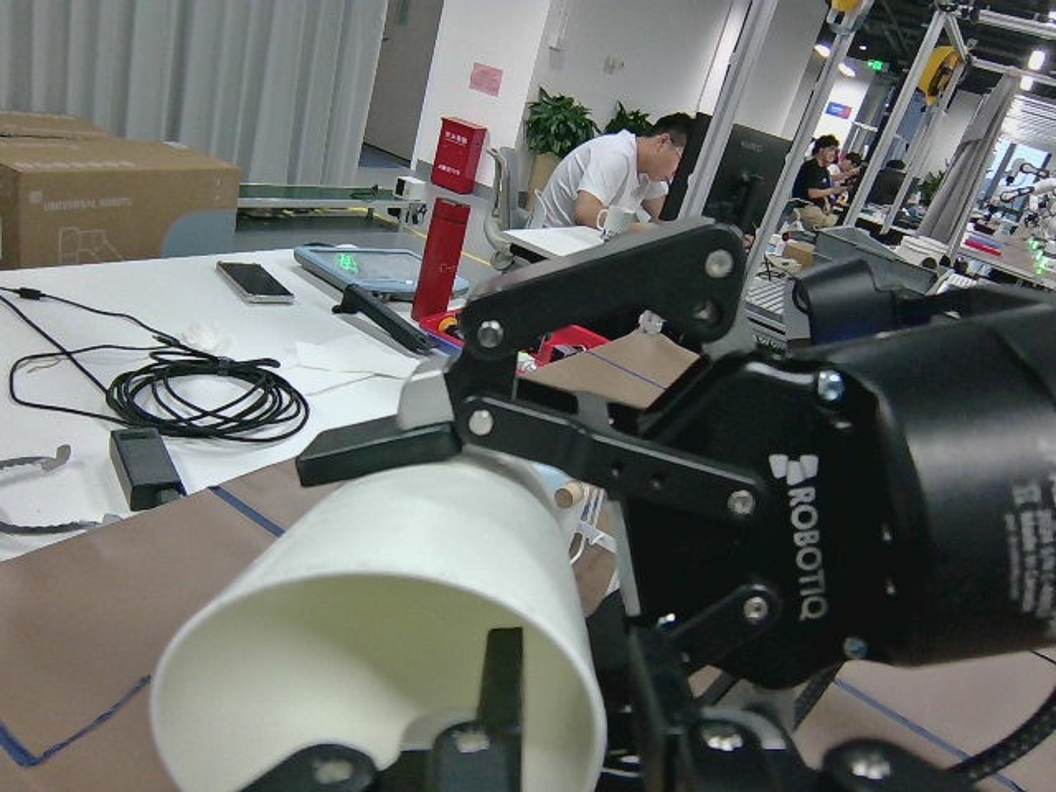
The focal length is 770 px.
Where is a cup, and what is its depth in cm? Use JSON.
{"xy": [347, 639], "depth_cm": 18.0}
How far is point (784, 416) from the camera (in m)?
0.162
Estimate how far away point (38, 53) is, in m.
3.017
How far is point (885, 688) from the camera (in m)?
0.674
